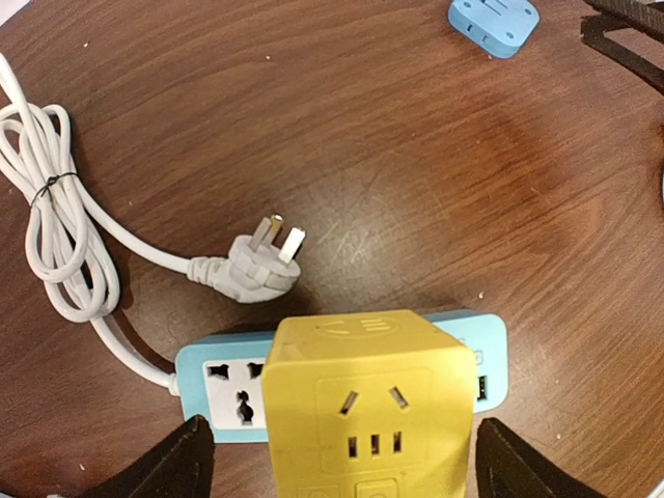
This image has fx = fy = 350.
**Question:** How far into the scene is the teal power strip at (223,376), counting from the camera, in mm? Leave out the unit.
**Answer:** 149

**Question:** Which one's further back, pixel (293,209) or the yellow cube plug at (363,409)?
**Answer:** pixel (293,209)

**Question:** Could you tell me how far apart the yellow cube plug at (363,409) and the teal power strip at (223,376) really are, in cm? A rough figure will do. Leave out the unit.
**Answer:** 9

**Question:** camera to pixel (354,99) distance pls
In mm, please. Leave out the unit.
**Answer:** 191

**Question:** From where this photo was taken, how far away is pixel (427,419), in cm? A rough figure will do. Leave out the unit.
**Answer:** 9

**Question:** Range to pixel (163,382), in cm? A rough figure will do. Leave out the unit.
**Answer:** 16

